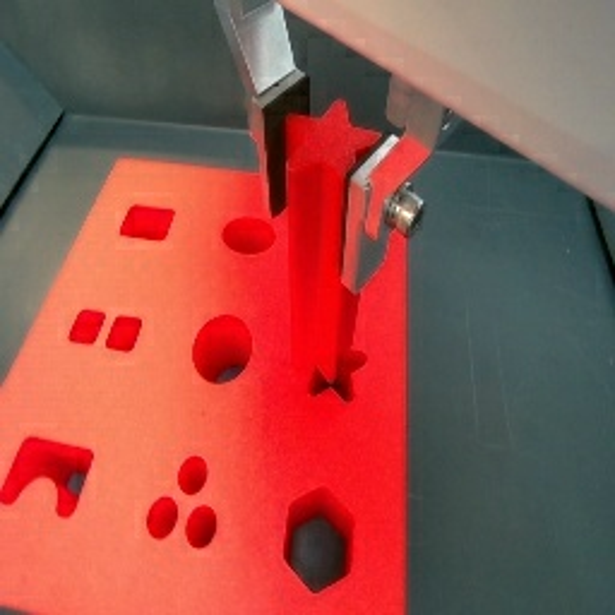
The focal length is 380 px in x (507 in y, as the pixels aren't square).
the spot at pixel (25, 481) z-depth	0.199 m
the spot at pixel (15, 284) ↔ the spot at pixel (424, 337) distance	0.330 m
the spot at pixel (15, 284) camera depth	0.306 m
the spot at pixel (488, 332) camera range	0.283 m
